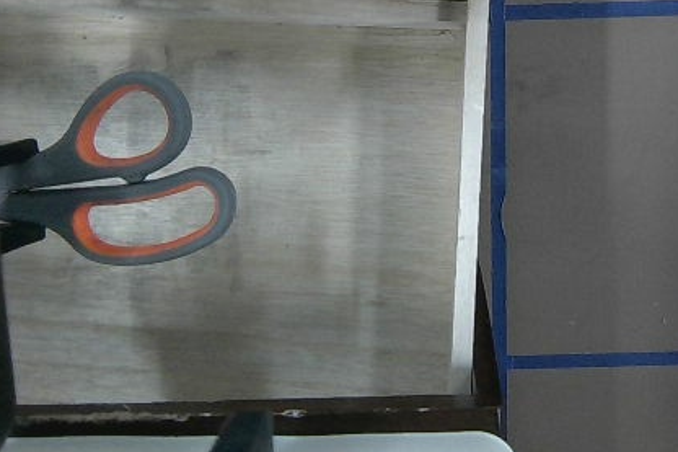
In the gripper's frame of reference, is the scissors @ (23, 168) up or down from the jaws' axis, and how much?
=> 3.3 cm up.
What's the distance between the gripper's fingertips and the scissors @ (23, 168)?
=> 24.1 cm.
